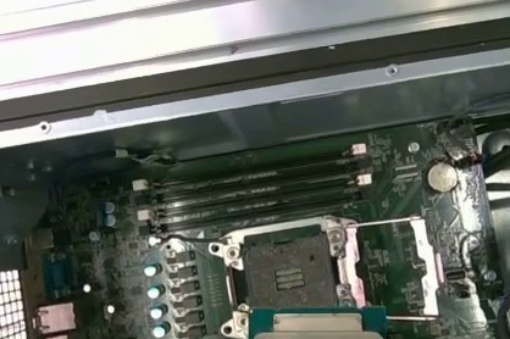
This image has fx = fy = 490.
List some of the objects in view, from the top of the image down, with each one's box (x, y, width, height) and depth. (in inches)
- black cable: [56, 148, 122, 32], 12.3 in
- silver round metal device: [427, 162, 32, 31], 12.9 in

